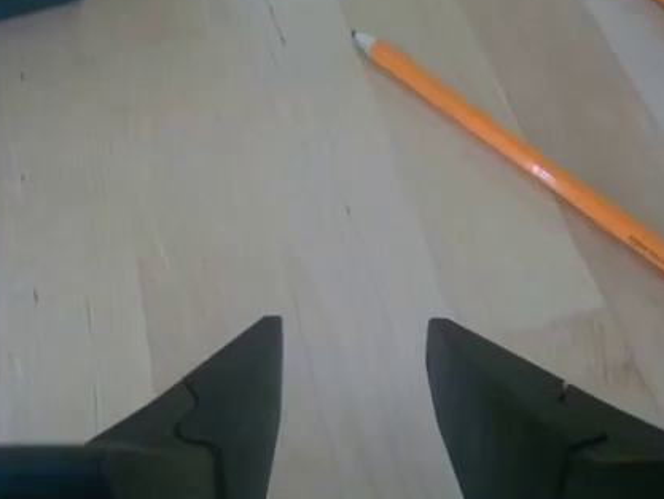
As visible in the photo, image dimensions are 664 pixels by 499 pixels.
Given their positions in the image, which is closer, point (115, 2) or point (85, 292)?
point (85, 292)

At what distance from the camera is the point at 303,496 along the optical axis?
141 mm

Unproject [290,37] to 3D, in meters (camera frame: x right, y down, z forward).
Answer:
(-0.017, -0.085, 0.209)

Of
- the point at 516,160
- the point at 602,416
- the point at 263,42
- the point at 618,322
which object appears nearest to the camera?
the point at 602,416

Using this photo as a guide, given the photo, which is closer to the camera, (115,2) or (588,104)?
(588,104)

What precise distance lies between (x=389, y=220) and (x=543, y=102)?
0.08 meters

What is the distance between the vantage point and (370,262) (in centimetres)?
17.0

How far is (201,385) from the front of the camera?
7.3 centimetres

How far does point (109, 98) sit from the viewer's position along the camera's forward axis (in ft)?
0.65

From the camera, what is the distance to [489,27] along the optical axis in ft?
0.69

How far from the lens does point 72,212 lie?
177 mm

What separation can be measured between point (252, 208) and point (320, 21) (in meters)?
0.09

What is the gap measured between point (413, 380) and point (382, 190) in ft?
0.21

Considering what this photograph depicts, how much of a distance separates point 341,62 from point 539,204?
9.1 cm

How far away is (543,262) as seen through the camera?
171 millimetres

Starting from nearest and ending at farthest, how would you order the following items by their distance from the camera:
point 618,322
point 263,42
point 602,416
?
point 602,416 → point 618,322 → point 263,42

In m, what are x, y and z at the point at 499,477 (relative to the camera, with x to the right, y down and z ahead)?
(0.024, 0.033, 0.075)

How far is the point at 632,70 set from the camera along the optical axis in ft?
0.67

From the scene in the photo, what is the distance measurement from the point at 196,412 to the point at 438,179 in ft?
0.45

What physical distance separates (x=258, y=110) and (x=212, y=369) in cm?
13.6

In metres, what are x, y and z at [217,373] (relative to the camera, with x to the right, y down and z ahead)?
(-0.017, 0.019, 0.077)

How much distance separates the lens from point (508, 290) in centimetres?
16.6

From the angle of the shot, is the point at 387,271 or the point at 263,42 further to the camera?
the point at 263,42
